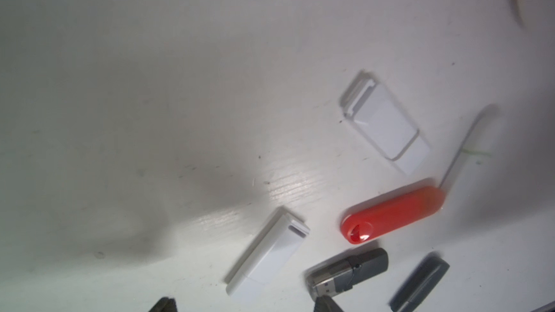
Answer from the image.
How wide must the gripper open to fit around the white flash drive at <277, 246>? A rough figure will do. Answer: roughly 18mm
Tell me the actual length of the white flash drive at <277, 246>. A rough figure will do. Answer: I make the white flash drive at <277, 246> about 57mm.
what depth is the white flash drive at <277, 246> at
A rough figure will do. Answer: It's about 115mm away.
